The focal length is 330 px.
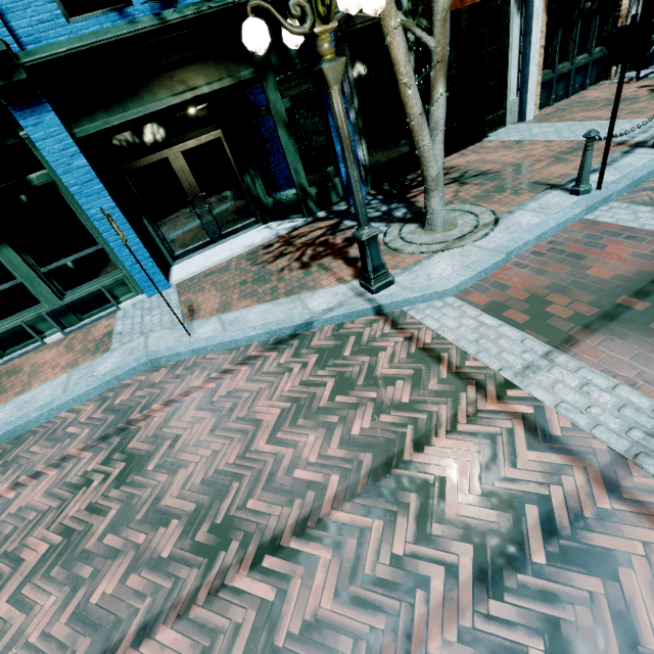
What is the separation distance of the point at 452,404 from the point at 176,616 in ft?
8.98

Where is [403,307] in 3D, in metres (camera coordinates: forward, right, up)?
(4.38, 1.02, 0.27)

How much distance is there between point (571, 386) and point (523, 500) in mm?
1159

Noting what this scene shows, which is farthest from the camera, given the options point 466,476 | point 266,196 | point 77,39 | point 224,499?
point 266,196

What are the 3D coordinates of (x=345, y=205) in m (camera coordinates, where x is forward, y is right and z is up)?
(7.86, 0.45, 2.91)

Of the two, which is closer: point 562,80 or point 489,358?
point 489,358

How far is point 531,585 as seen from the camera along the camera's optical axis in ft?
6.46

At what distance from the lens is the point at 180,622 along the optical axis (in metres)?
2.33

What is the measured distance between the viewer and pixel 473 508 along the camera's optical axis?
7.75ft

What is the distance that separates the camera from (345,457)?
9.69 ft

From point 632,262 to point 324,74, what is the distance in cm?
403

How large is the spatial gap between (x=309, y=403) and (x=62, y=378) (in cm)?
436

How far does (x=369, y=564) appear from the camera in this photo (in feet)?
7.47

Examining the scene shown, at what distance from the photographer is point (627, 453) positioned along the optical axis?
2.35m

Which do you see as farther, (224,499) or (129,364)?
(129,364)

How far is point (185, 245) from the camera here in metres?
7.86

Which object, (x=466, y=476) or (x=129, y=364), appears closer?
(x=466, y=476)

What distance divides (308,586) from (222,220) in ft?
24.9

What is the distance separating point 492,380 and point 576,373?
0.70m

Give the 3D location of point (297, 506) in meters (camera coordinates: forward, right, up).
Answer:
(2.73, -0.24, -1.50)

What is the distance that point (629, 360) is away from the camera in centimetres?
289

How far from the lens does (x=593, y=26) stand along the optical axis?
9094mm

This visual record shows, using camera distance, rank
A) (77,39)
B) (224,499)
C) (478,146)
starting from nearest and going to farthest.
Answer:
(224,499), (77,39), (478,146)
